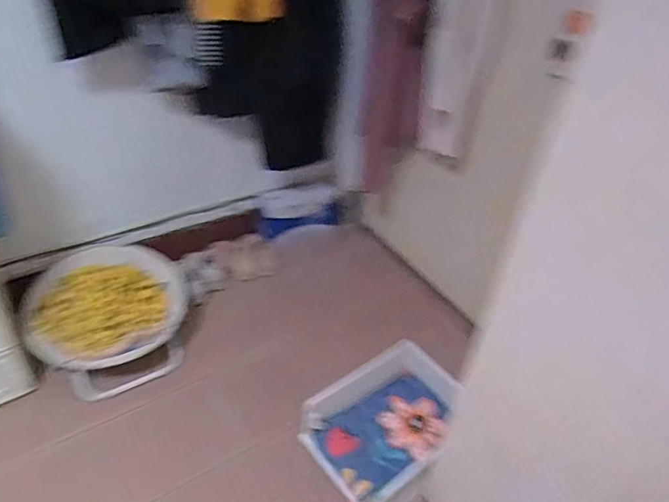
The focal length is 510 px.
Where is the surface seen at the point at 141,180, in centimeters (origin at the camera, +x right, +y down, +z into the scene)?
(-64.7, -23.6, 171.7)

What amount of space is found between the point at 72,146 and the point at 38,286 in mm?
474

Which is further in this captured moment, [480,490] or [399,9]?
[399,9]

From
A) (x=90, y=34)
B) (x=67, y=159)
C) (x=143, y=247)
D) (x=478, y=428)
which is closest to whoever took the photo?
(x=478, y=428)

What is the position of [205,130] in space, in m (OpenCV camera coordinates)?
(-0.445, -0.415, 1.765)

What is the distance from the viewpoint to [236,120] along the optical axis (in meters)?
1.83

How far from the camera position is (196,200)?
1.87 metres

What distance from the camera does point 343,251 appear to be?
81.00 inches

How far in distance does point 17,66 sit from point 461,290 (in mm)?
1510

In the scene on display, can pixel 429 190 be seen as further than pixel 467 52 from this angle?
Yes

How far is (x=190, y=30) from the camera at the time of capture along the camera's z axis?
55.35 inches

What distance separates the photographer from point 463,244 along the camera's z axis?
5.847 feet

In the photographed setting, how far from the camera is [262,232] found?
6.666ft

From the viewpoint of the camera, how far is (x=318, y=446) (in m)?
1.39

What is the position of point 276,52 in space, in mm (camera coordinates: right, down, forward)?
(-208, -707, 1826)

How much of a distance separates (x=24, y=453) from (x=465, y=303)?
4.802 ft

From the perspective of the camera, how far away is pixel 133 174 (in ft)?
5.54

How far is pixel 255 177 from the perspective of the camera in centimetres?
194.3

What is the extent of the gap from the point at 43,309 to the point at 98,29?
86.8 cm

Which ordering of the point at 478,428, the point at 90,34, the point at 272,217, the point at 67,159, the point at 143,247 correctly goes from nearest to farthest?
the point at 478,428 → the point at 90,34 → the point at 67,159 → the point at 143,247 → the point at 272,217

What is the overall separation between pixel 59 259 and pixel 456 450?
1.35m

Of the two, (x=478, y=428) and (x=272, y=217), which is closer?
(x=478, y=428)

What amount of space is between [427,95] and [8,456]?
163.1 cm
